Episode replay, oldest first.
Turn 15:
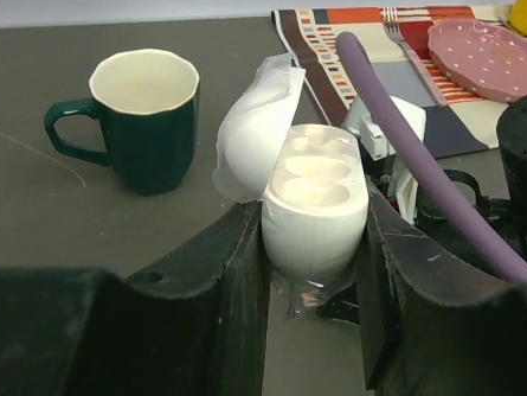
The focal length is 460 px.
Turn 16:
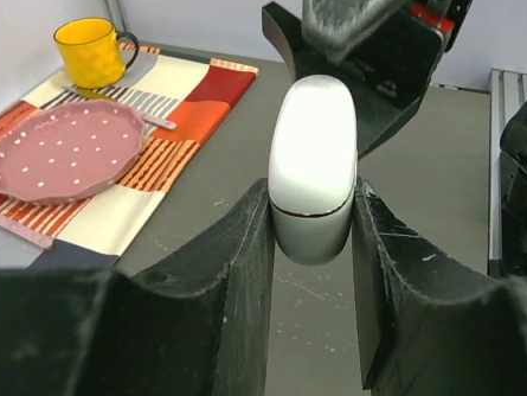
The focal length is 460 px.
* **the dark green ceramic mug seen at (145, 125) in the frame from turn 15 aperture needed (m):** 0.100
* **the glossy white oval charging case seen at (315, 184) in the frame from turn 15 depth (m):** 0.106
